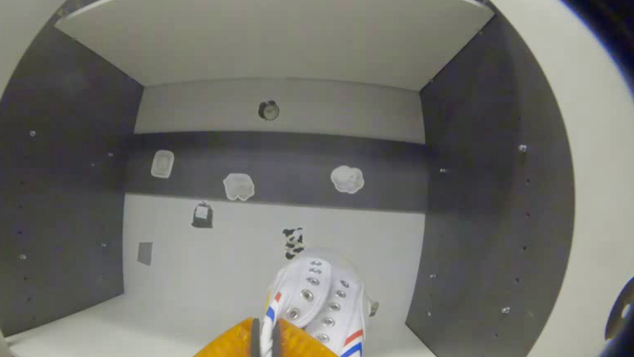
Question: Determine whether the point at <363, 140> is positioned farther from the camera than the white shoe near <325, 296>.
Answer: Yes.

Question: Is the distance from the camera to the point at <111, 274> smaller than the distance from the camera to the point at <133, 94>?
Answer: Yes.

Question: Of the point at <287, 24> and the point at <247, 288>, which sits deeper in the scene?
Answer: point at <247, 288>

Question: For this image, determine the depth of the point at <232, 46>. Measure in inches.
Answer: 12.4

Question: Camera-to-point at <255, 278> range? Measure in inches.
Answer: 14.2

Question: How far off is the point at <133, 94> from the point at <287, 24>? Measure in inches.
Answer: 11.7

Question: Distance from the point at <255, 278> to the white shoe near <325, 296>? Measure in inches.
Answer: 9.8

